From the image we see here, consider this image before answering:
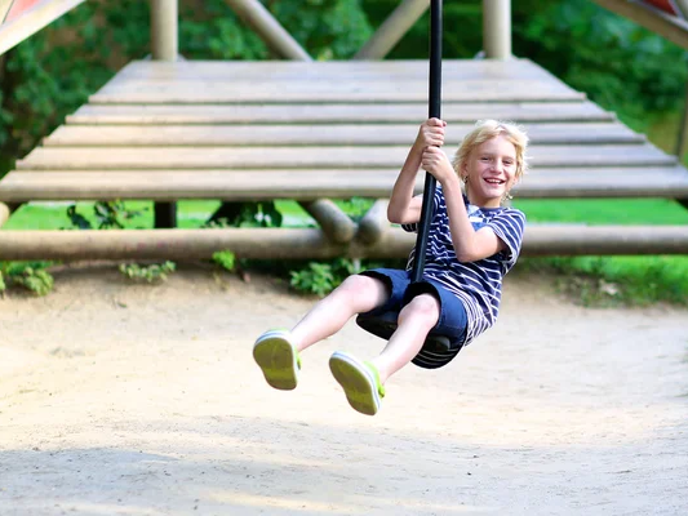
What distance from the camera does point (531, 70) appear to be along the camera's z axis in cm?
1819

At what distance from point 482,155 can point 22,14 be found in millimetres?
6288

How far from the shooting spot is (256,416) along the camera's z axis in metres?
9.61

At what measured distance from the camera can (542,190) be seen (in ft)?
48.7

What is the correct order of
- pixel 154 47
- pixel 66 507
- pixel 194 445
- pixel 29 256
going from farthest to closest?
pixel 154 47, pixel 29 256, pixel 194 445, pixel 66 507

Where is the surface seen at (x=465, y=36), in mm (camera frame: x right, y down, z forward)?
(2040, -3722, 38737)

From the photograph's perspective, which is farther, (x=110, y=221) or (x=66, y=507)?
(x=110, y=221)

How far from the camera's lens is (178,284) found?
15313 millimetres

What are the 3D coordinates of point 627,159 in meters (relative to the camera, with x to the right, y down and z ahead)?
(1.94, -0.68, 15.76)

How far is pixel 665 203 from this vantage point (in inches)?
1145

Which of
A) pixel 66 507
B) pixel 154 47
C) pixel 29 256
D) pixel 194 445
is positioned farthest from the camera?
pixel 154 47

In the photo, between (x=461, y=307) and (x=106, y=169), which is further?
(x=106, y=169)

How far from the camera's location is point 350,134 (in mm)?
16200

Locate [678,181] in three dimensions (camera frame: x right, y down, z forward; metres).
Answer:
(2.20, -0.51, 15.16)

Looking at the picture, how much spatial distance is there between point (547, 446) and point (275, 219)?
6239 mm

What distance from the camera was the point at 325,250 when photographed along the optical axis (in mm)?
14647

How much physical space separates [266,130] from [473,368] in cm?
379

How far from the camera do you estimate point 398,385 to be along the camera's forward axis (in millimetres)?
11912

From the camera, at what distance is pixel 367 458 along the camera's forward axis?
8.68m

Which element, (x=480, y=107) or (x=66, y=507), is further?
(x=480, y=107)

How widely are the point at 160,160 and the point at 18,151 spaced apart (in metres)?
16.5

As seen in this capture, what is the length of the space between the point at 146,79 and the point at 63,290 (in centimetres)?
296

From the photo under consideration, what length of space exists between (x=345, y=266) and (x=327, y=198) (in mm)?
611
